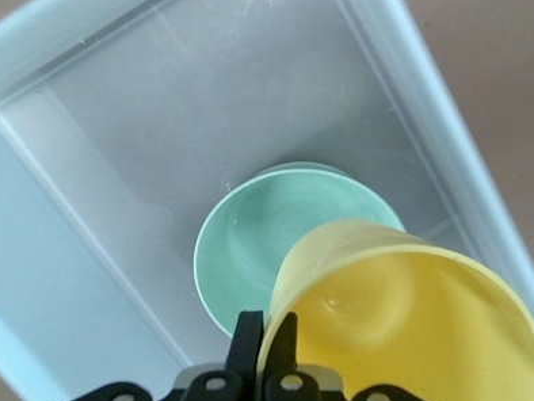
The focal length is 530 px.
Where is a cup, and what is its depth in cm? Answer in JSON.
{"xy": [251, 229], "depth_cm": 32.7}
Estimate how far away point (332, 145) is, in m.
0.316
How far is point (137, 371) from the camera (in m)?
0.347
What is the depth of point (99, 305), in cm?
33.5
